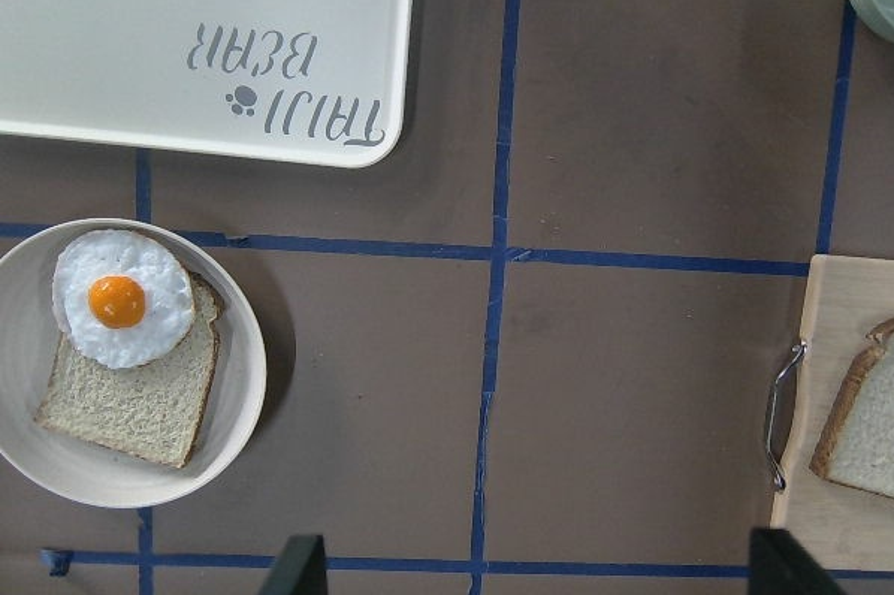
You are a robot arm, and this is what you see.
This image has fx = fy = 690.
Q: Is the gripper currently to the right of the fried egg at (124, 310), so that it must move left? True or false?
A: True
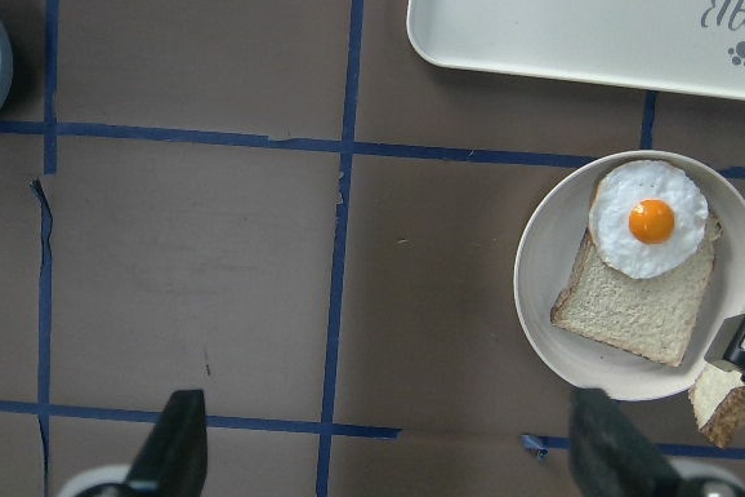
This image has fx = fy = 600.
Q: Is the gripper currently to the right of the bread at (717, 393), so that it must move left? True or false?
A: False
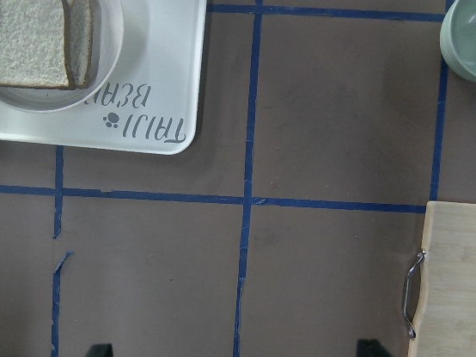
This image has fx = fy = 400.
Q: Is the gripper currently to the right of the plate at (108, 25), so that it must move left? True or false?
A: True
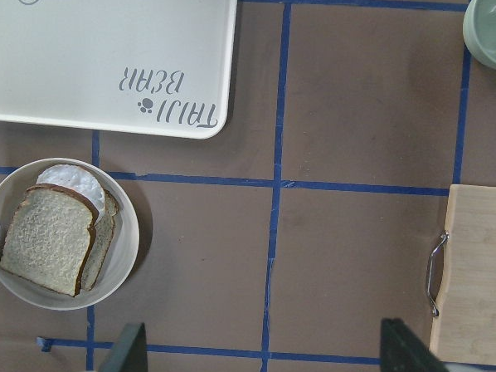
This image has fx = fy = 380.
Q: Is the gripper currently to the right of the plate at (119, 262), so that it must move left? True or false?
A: True
